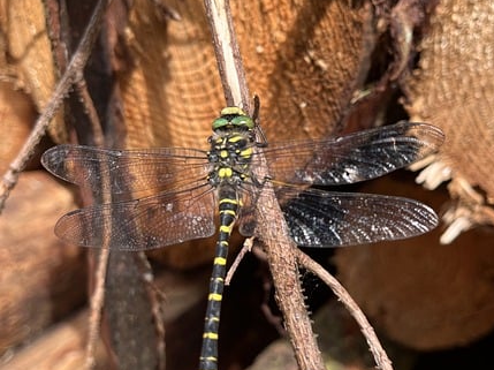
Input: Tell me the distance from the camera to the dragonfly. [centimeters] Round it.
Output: 25 centimetres
